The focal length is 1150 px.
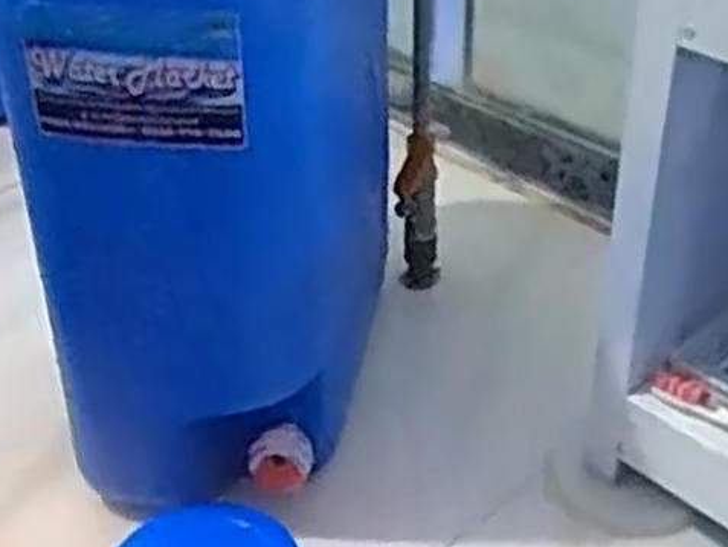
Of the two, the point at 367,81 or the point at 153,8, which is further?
the point at 367,81

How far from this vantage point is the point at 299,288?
710 mm

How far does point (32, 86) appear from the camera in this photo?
57.5 centimetres

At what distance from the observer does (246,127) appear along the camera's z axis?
1.913ft

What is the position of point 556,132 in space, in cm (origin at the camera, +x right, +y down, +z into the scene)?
(17.7, -13.0, 104.7)

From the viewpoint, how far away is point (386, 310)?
916mm

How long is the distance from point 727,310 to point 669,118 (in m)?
0.197

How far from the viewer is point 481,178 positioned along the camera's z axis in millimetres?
1076

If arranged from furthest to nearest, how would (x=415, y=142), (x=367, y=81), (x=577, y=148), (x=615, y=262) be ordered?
1. (x=577, y=148)
2. (x=415, y=142)
3. (x=367, y=81)
4. (x=615, y=262)

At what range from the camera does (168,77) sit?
548 mm

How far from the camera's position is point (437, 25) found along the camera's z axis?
1.130 meters

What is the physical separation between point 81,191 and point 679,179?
13.05 inches

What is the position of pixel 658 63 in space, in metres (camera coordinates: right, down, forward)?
(0.151, -0.108, 0.581)

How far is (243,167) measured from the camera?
605 millimetres

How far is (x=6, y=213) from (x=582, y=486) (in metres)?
0.594

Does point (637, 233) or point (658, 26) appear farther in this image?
point (637, 233)

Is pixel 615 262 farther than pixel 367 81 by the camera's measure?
No

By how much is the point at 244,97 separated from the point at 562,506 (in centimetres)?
36.1

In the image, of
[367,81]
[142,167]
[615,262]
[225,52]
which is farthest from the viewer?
[367,81]

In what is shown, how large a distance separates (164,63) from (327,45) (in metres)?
0.125

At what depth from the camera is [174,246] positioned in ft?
2.151

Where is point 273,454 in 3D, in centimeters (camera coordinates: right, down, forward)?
(-5.5, 11.0, 70.6)

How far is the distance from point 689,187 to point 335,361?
255 millimetres
